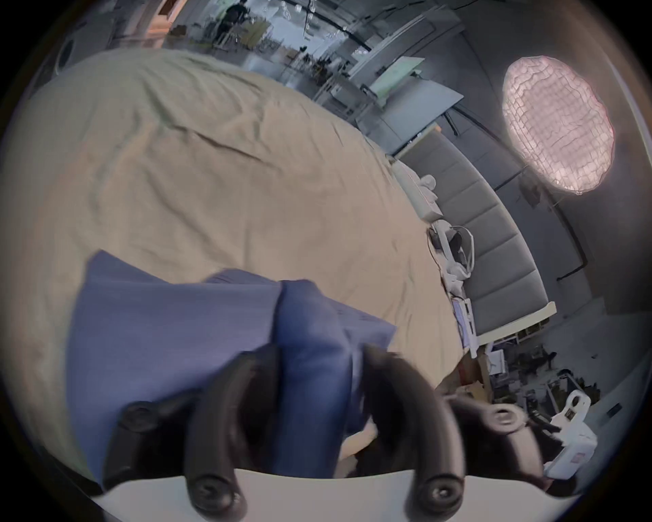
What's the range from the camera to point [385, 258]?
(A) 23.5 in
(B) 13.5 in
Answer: B
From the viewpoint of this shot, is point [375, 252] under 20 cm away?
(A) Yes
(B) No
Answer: B
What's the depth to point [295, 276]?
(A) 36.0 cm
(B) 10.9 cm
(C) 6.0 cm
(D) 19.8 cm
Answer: D
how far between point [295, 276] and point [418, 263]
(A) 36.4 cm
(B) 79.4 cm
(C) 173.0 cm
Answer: A
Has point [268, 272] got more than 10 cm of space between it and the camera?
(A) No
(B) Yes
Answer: B
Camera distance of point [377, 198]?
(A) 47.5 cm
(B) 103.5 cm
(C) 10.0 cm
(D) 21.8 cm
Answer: A
